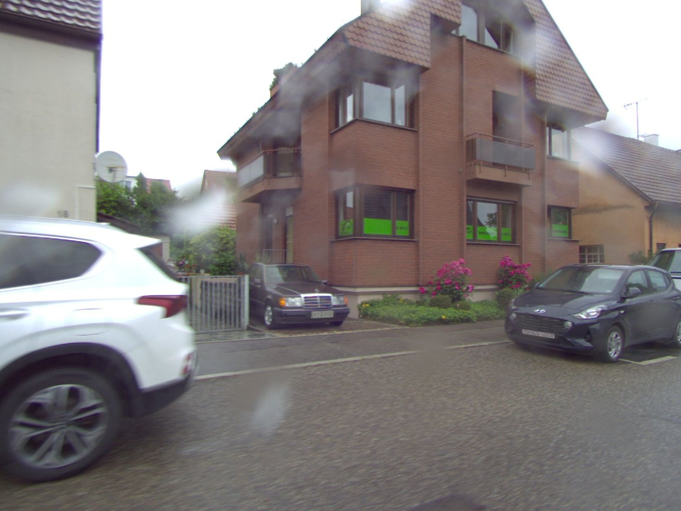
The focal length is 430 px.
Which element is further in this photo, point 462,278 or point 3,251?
point 462,278

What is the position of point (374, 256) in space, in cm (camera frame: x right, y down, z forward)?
(89, 3, 1148)

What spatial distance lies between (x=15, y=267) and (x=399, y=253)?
9915 mm

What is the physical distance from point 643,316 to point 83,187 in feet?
33.6

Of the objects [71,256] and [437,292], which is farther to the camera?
[437,292]

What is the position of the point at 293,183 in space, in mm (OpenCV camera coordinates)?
(-1581, -2298, 14125)

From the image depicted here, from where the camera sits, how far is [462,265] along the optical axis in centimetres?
1190

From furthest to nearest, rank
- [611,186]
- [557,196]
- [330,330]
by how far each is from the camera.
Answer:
[611,186] > [557,196] > [330,330]

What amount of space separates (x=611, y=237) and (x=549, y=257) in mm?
6217

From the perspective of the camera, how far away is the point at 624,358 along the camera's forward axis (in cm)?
656

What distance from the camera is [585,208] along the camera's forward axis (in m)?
20.1

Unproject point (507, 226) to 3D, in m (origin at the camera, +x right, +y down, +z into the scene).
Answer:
(5.58, -0.91, 14.42)

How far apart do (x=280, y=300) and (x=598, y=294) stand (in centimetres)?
560

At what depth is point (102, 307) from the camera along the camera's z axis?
2.94 m

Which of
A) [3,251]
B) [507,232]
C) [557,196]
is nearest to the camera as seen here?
[3,251]

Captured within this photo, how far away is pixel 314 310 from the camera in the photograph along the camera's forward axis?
8.78m

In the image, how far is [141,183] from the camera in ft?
74.9

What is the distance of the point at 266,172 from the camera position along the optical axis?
567 inches

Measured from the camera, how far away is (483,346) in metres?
7.25

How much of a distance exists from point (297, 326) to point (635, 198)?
55.3 ft

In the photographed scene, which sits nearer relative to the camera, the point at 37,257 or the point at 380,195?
the point at 37,257

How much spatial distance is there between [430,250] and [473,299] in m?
1.92

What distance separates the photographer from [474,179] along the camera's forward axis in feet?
43.3
